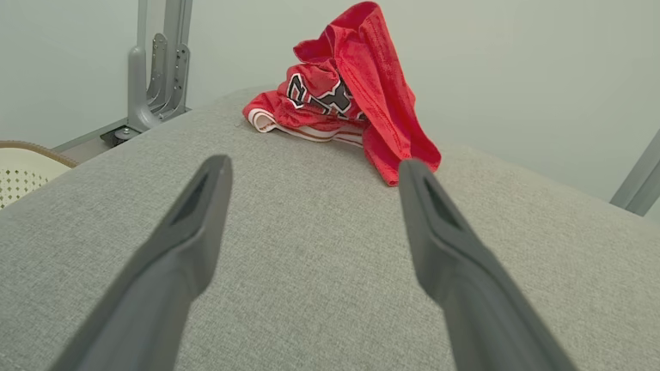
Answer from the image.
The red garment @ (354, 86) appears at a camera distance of 38.7 cm.
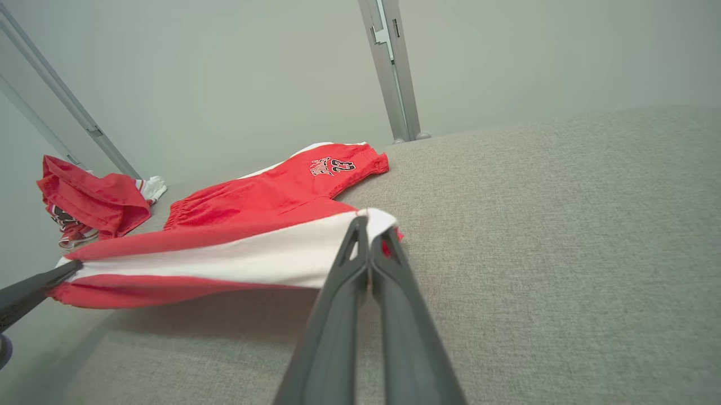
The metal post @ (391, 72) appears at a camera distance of 58.0 cm.
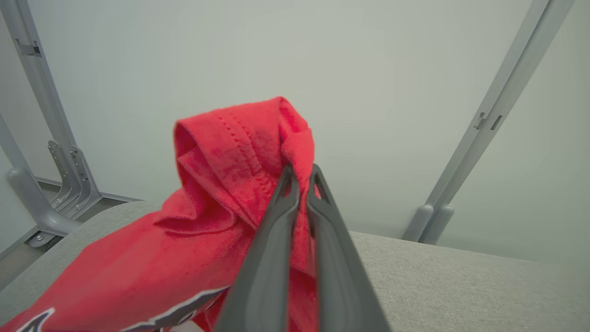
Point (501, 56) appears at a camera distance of 35.4 cm.
